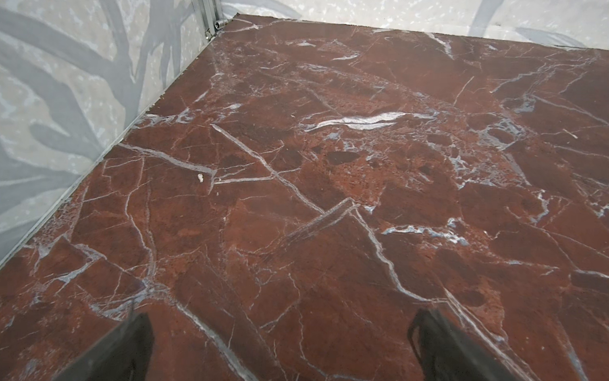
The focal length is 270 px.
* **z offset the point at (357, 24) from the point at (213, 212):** 18.8 cm
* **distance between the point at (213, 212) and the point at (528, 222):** 22.7 cm
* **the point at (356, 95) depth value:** 28.7 cm
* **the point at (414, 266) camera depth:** 18.6 cm
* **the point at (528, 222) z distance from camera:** 20.6 cm
